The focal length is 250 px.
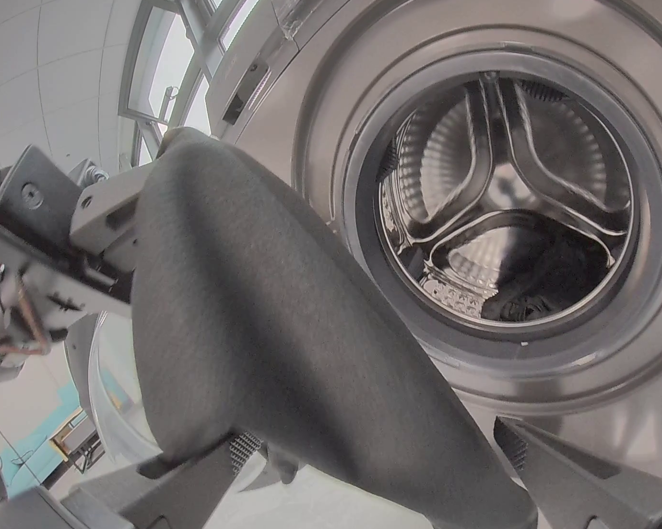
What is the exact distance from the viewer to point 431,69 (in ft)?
0.520

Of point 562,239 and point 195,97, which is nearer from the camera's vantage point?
point 562,239

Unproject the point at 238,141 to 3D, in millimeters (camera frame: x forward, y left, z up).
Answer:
(343, 136, 178)

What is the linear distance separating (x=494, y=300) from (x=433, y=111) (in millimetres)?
401

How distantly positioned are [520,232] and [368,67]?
0.403m

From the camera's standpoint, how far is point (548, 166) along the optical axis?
0.314 m

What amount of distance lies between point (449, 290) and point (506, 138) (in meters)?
0.336

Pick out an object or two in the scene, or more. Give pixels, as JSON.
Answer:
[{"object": "garment", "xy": [295, 339]}]

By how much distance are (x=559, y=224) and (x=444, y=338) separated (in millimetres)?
317

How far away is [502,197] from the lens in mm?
388

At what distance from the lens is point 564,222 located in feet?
1.074

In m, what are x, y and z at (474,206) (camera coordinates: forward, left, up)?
(0.430, -0.272, 0.118)

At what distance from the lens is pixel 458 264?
0.524 metres

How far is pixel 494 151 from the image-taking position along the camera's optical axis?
0.363 m

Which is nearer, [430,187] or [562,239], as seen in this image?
[562,239]

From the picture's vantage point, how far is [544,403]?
7.92 inches

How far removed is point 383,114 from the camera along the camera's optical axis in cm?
20.3

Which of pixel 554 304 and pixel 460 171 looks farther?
pixel 460 171
